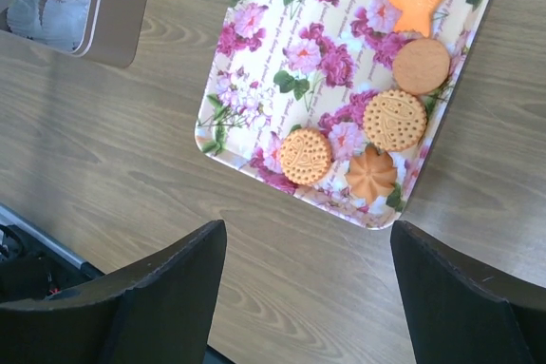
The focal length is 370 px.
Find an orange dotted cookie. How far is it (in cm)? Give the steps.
Position in the image: (395, 116)
Edge pixels: (364, 120), (425, 120)
Size in pixels = 425 − 364 = 61 px
True size ≈ 4.7 cm
Distance = focal length × true size ÷ size in pixels = 370 × 4.7 ÷ 61 = 28.5 cm
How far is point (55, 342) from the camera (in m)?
0.05
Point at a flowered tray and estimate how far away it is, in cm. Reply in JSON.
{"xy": [309, 46], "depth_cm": 32.0}
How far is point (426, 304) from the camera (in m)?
0.10
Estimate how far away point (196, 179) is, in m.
0.39
